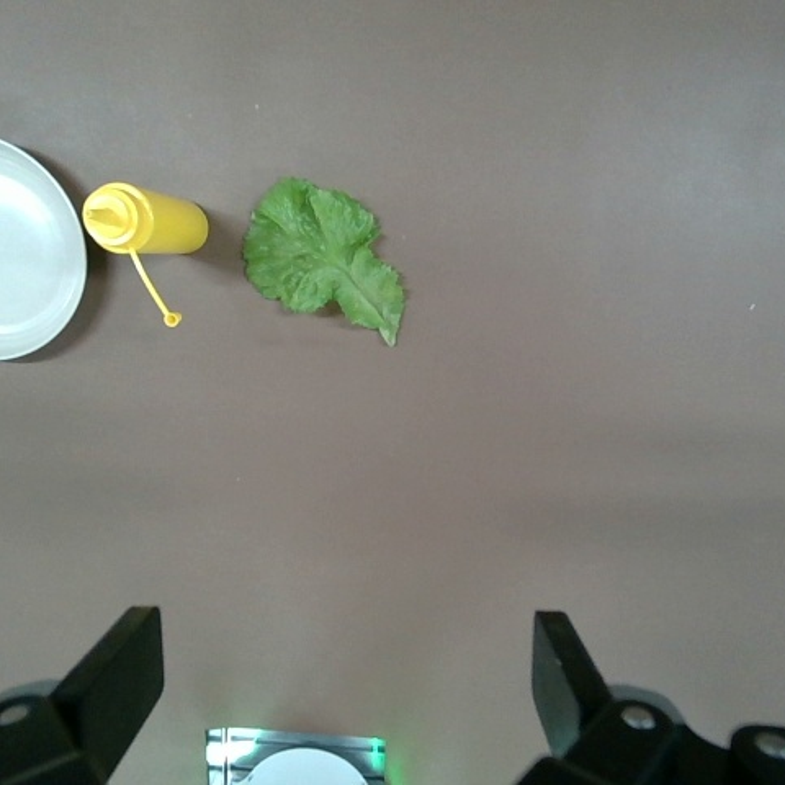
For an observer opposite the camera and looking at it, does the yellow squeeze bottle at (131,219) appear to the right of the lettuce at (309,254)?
yes
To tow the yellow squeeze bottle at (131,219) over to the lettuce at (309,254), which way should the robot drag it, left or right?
right
